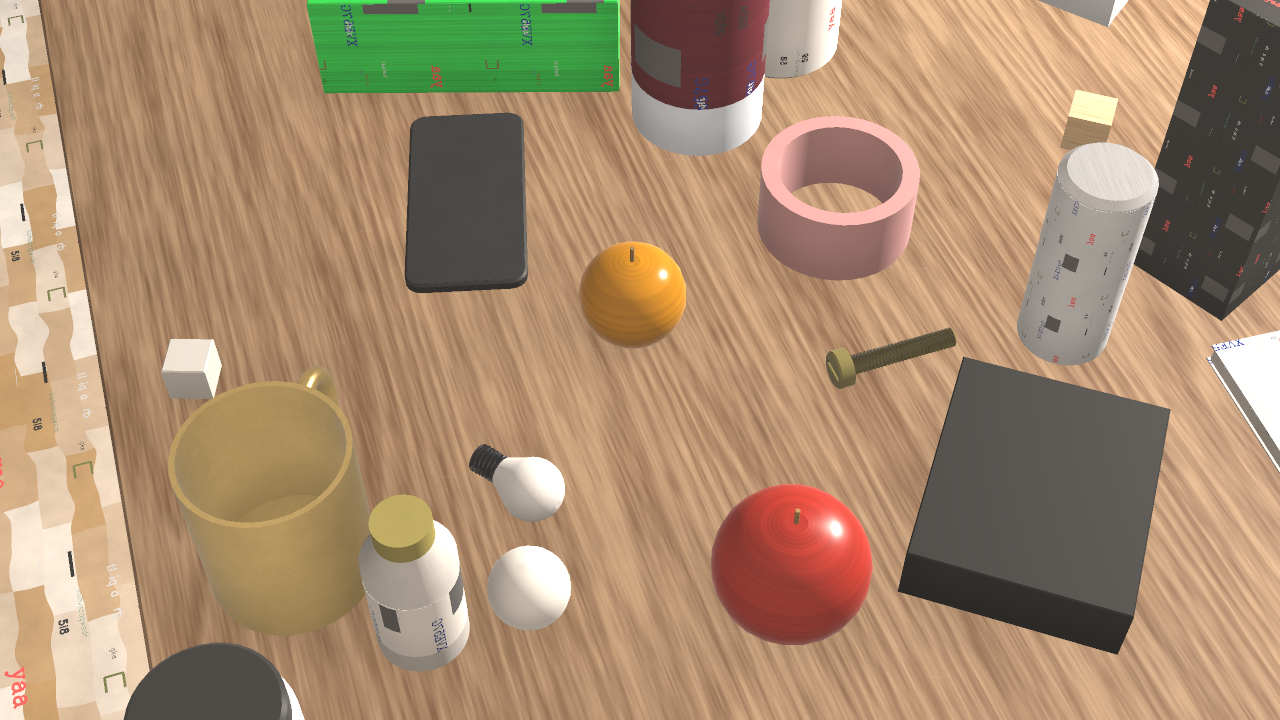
How distant is the phone at 466,204 from the mug at 271,477? Use millimetres. Leave out the unit. 241
In this image, which is closer: the box at 466,45 or the block at 191,368? block
The mug at 271,477 vs the phone at 466,204, which is nearer the lens? mug
Which one is closer to the lens, the spot at 740,590 or the spot at 1169,188, in this image? spot at 740,590
So which is further, the spot at 232,563 or the spot at 1219,277? spot at 1219,277
How much distance lies between the box at 466,45 and the spot at 1219,277, point to point? Use millimetres. Leave out the unit. 500
Looking at this photo, would you say the spot at 248,621 is nearer to the camera than the spot at 442,39? yes
